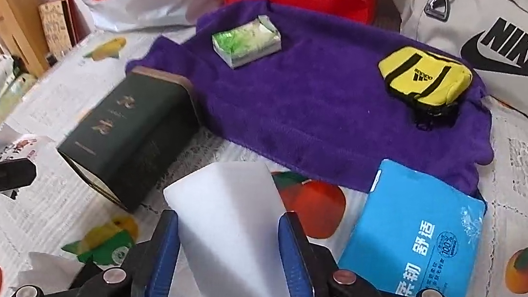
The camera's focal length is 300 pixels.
Getting the blue tissue pack located at (413, 250) to the green tissue pack located at (247, 39) means moving it which way on screen, right or left?
A) right B) left
B)
Toward which side of the frame must the purple towel located at (321, 114) be moved to get to the blue tissue pack located at (413, 250)? Choose left or right.
A) left B) right
B)
vertically in the picture, does the green tissue pack located at (247, 39) go down or up to reach the white foam block located at (233, 250)?
A) down B) up
A)
If the gripper picked up the yellow pouch, would it bring it closer to the camera or farther from the camera to place it at the white foam block located at (233, 250)?
A) farther B) closer
B)
Judging by the photo, is the yellow pouch more to the left or more to the right than the white foam block located at (233, 250)?
A) left B) right
B)
Okay, so there's the white foam block located at (233, 250). Is the green tissue pack located at (247, 39) farther from the camera than that, or closer?
A) closer B) farther
B)
Taking the purple towel located at (321, 114) as the reference, is the blue tissue pack located at (413, 250) closer or farther from the camera's point of view?
A) closer B) farther
A)
Direction in the image for moving the purple towel located at (321, 114) to the white foam block located at (233, 250)? Choose up or down.
A) up B) down
B)
